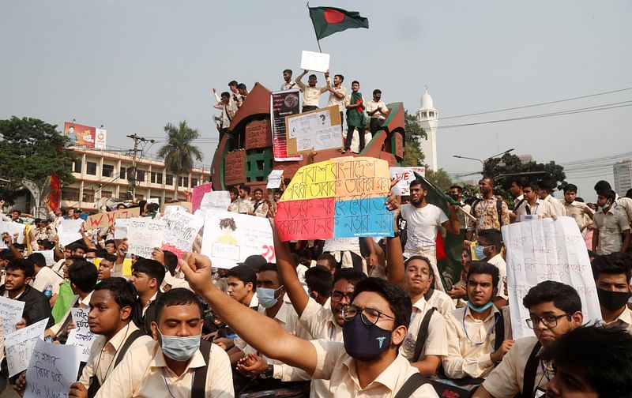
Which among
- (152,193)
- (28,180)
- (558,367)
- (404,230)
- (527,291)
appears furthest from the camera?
(152,193)

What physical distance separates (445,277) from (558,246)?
13.2 ft

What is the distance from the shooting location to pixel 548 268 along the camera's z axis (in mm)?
3539

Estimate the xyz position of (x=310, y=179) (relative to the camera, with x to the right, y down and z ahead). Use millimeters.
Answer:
(-47, -154, 3811)

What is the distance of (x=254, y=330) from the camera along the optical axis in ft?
7.09

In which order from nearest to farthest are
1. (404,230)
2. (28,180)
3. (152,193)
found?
(404,230) < (28,180) < (152,193)

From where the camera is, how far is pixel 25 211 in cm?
5219

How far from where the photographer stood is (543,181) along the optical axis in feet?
26.7

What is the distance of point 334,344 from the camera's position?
8.05 feet

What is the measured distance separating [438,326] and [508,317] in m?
0.63

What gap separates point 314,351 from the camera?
2367 mm

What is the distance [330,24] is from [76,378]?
11084mm

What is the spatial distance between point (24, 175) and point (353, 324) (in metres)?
54.1

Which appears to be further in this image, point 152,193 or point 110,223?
point 152,193

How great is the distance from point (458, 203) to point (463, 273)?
405cm

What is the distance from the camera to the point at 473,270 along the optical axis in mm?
3939

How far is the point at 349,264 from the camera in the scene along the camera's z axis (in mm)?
7348

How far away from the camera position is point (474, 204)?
25.3 feet

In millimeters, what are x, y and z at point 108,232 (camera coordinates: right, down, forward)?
(-5225, 846, 12070)

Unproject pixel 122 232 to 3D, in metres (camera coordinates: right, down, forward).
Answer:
(-3.28, 0.57, 8.09)

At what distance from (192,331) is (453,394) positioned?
1.71 metres

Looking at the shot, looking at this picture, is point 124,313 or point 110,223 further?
point 110,223

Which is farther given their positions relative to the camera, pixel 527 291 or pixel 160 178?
pixel 160 178
